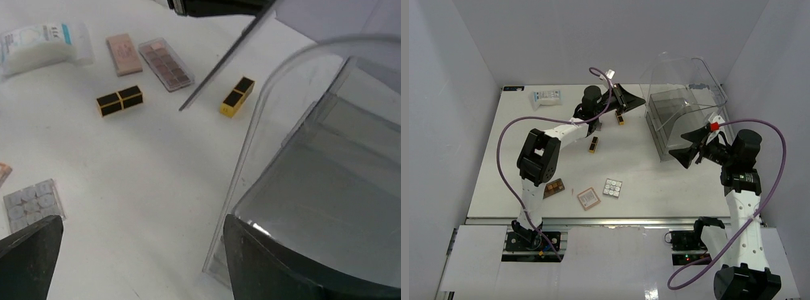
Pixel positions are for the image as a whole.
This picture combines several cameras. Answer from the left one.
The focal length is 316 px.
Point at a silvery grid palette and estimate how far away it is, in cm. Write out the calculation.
Pixel: (34, 206)
Endpoints: (6, 212), (59, 198)
Size in the image = √((59 - 6)² + (212 - 198)²) = 55 px
Physical size ≈ 7.2 cm
Distance from the camera = focal length · physical size / size in the image = 316 · 7.2 / 55 = 41.4 cm
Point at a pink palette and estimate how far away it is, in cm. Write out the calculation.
Pixel: (124, 54)
Endpoints: (112, 58), (136, 50)
Size in the image = √((136 - 112)² + (58 - 50)²) = 25 px
Physical size ≈ 4.6 cm
Distance from the camera = focal length · physical size / size in the image = 316 · 4.6 / 25 = 58.1 cm
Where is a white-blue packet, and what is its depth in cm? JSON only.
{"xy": [44, 47], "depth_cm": 55.5}
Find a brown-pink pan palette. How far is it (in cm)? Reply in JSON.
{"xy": [165, 63], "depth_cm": 56.4}
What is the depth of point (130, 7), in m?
0.667
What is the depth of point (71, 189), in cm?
44.5
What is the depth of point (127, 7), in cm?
66.7
